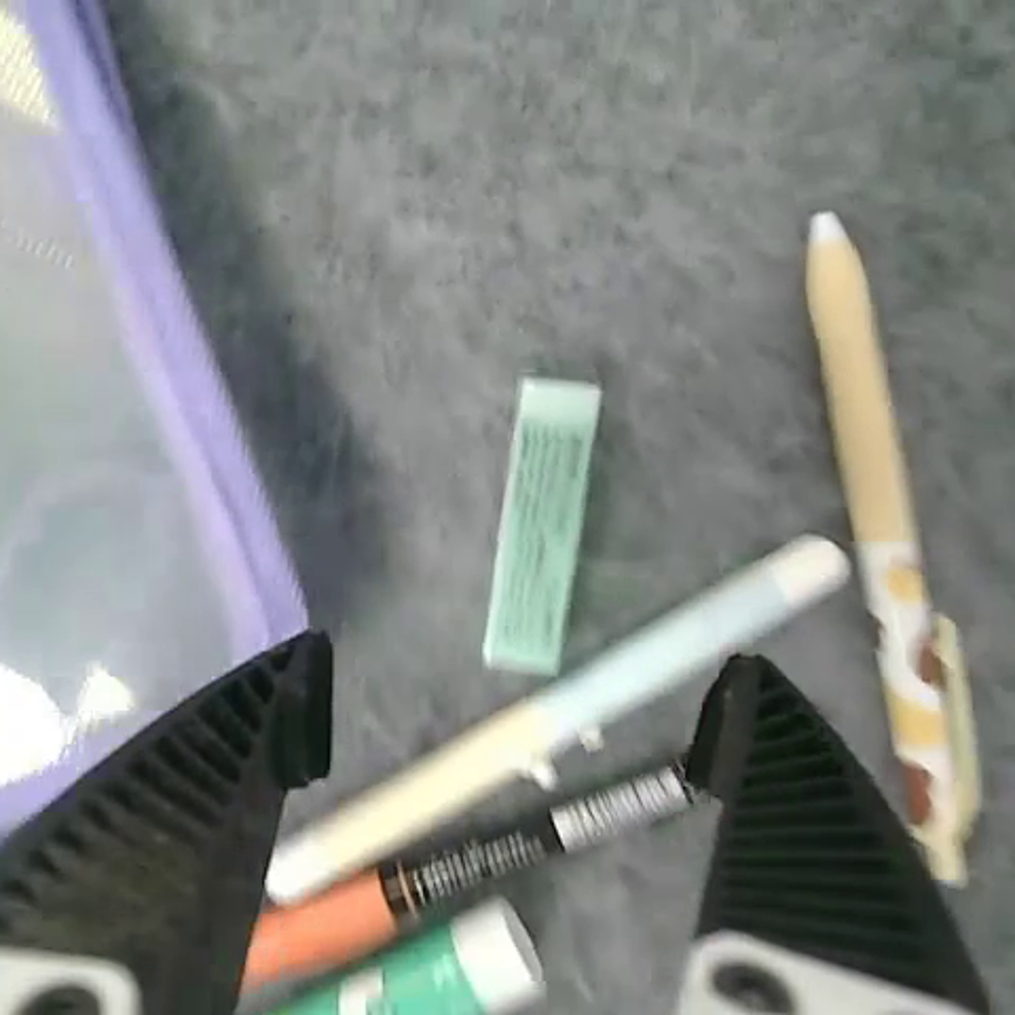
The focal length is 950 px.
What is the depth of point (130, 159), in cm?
20.7
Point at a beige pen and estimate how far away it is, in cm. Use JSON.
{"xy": [868, 445], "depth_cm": 19.7}
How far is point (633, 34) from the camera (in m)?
0.201
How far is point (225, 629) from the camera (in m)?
0.213
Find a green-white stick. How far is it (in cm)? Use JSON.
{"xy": [434, 963], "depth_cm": 20.5}
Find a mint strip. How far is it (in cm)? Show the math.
Location: (544, 523)
Opposite edges: (499, 520), (583, 531)
Size in the image = sqrt((583 - 499)^2 + (531 - 520)^2) = 85 px
Physical size: about 1.7 cm
Depth = focal length * physical size / size in the image = 950 * 1.7 / 85 = 19.0 cm
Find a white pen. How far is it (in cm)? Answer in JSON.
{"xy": [635, 667], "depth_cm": 19.9}
